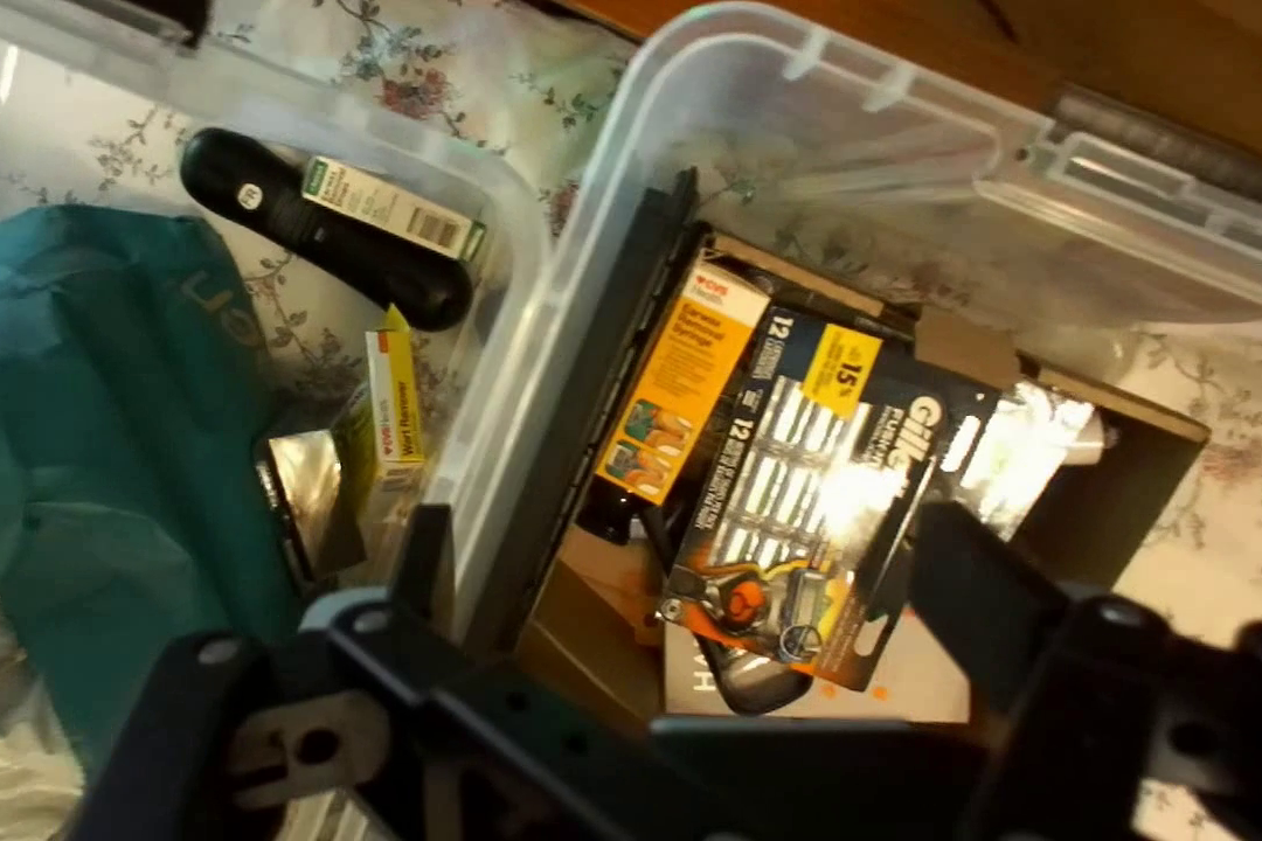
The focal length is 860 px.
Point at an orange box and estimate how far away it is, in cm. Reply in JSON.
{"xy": [684, 380], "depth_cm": 46.6}
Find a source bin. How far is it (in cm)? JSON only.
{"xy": [896, 99], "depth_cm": 27.8}
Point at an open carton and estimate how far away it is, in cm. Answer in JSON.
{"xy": [964, 345], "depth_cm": 43.3}
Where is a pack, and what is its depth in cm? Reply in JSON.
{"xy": [803, 468], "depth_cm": 49.2}
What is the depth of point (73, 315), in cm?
39.0
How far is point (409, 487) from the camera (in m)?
0.490
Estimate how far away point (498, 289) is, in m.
0.545
